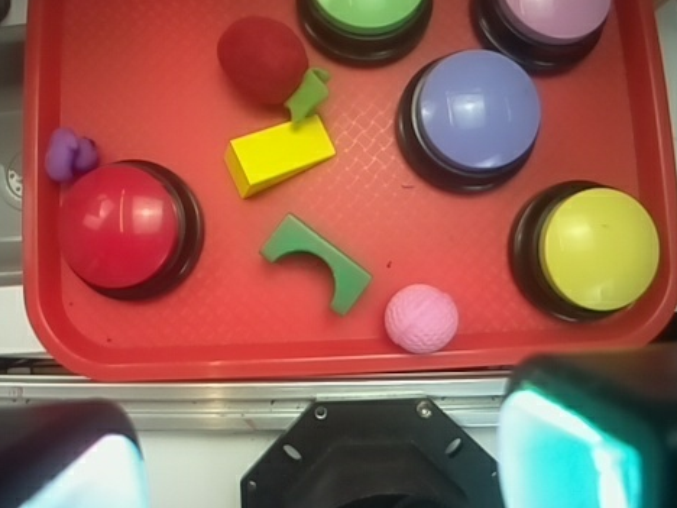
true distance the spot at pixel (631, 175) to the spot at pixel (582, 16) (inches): 4.1
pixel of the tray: (47, 327)
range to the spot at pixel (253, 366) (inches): 10.6
